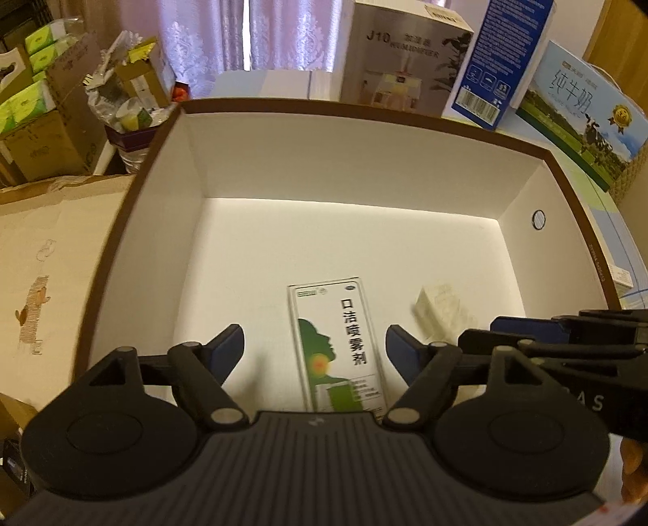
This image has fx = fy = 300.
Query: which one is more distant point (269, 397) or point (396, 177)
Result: Point (396, 177), it's more distant.
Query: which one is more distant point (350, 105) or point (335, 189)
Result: Point (335, 189), it's more distant.
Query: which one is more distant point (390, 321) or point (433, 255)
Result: Point (433, 255), it's more distant.
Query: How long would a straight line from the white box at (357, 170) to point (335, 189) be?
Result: Approximately 31 millimetres.
